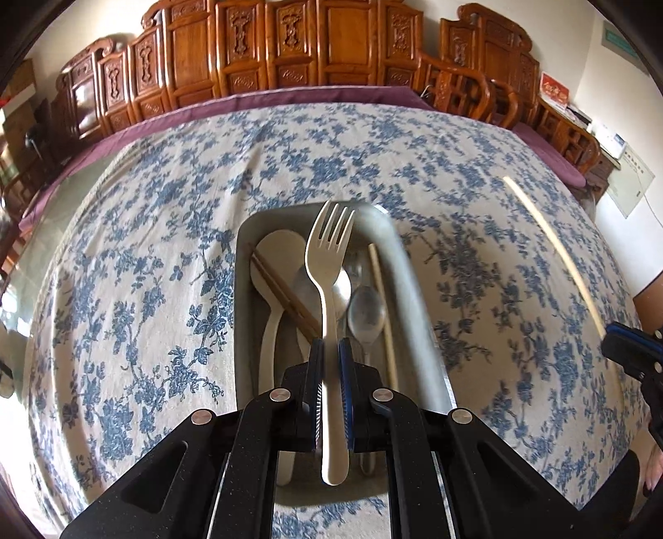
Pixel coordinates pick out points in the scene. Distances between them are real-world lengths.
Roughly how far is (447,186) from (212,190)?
32.2 cm

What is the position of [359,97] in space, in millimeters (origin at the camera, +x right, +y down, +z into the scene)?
(108, -699, 775)

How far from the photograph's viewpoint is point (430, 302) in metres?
0.22

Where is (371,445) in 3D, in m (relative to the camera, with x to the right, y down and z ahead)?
(0.012, 0.050, 0.066)

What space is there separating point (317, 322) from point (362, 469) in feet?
0.38

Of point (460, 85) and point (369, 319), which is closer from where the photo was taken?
point (369, 319)

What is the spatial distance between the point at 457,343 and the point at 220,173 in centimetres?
35.8

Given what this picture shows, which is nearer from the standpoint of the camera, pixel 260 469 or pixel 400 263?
pixel 260 469

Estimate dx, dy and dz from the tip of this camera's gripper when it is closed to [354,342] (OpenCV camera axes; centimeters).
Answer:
(1.9, 1.3, 6.5)

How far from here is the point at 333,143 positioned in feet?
1.18

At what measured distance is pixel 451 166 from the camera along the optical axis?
0.35 metres

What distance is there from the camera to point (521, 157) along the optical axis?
0.42 m

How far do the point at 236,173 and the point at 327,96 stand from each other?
0.72 metres

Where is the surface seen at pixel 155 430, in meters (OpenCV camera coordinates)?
(-0.146, 0.123, 0.148)

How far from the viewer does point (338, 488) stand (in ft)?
0.44

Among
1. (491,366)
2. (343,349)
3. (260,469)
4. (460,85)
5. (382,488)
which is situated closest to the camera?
(260,469)

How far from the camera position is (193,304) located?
21.0 centimetres

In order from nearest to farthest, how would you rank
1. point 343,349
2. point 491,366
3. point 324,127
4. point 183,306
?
point 343,349
point 491,366
point 183,306
point 324,127

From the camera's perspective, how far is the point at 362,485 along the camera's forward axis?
0.14 m

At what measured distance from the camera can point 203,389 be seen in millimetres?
172

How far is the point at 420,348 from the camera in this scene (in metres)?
0.17

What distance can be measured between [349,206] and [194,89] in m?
1.19

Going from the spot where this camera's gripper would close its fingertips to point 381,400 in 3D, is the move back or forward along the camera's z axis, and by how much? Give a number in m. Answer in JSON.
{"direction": "back", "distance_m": 0.054}

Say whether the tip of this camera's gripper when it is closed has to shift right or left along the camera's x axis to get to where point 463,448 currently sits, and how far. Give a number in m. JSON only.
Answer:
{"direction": "right", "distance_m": 0.036}

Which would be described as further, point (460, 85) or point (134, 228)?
point (460, 85)

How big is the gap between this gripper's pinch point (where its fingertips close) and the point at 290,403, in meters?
0.05

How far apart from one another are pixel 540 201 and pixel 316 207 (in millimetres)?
420
